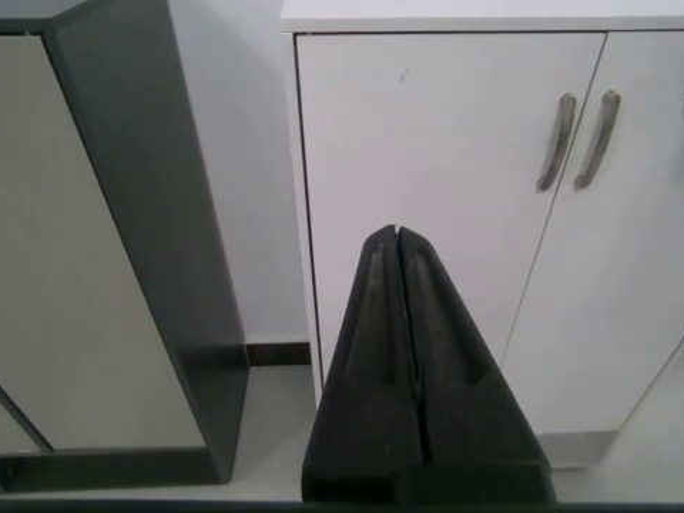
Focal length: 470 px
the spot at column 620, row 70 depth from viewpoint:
38.1 cm.
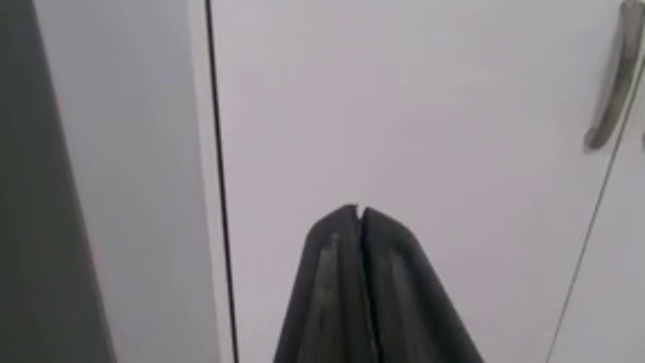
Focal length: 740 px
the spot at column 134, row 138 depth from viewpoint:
77.1 cm.
